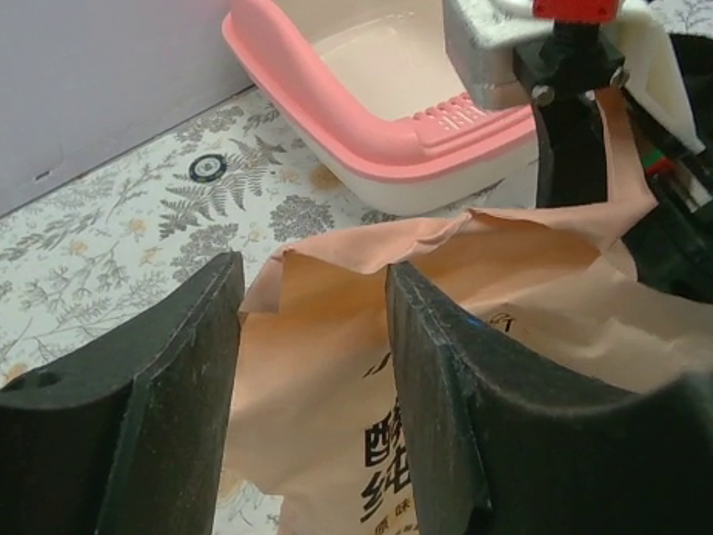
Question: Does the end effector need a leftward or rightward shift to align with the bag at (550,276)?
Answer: My answer: right.

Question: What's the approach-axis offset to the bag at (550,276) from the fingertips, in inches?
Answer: Around 0.3 inches forward.

